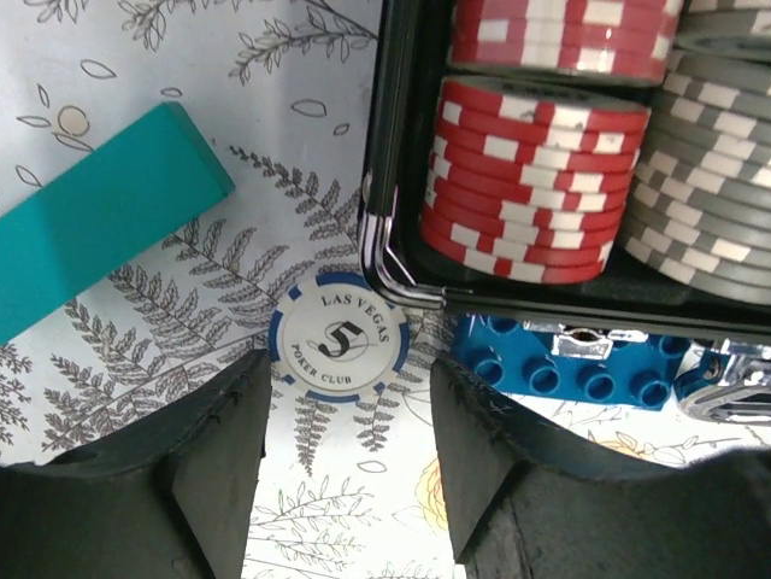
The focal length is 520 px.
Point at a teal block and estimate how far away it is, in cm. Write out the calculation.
Pixel: (151, 180)
Endpoints: (50, 183), (110, 272)
Apparent span = √((110 − 50)² + (272 − 183)²) = 107 px
Actual span ≈ 2.4 cm
Distance from the camera = focal length × actual span ÷ apparent span = 520 × 2.4 ÷ 107 = 11.7 cm
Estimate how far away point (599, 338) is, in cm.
11.4
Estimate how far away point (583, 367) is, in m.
0.143
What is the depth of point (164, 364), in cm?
15.1
